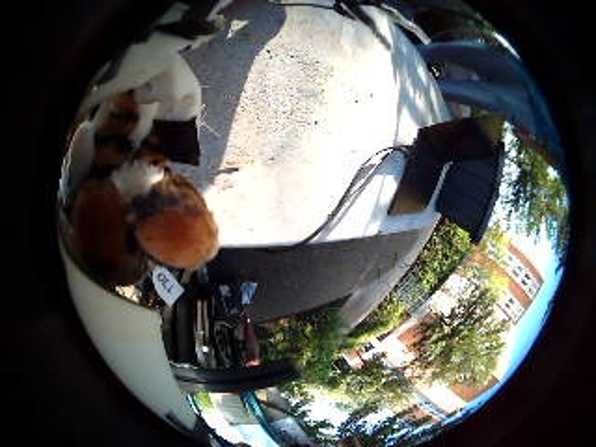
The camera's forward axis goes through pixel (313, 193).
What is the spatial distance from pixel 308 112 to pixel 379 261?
2.084 m

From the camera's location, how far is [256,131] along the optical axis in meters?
0.147

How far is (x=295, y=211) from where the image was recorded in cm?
22.5

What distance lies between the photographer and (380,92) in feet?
0.624

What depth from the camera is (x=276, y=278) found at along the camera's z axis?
1.016 metres

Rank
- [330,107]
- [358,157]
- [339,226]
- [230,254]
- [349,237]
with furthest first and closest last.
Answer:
1. [230,254]
2. [349,237]
3. [339,226]
4. [358,157]
5. [330,107]

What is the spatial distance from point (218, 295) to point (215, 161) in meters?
0.565

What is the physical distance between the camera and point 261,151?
0.161 metres

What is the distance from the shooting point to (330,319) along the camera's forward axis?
157.3 centimetres

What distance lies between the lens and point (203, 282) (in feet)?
1.234

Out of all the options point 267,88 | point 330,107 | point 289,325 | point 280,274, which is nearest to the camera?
point 267,88

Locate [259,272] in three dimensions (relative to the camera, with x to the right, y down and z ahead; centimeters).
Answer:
(-36.8, 48.6, 91.8)

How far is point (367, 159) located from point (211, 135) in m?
0.237

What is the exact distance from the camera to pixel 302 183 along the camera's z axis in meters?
0.207

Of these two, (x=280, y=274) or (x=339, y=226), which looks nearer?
(x=339, y=226)

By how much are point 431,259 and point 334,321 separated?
3.080 metres

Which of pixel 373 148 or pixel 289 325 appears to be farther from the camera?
pixel 289 325

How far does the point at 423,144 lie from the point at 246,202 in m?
0.440

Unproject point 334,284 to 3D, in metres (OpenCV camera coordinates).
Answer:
(0.266, 0.898, 1.465)

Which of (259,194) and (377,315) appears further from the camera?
(377,315)

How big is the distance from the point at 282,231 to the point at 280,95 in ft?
0.655

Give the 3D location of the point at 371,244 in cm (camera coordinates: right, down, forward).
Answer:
(67.1, 43.9, 145.0)

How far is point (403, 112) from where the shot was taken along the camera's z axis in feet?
0.764
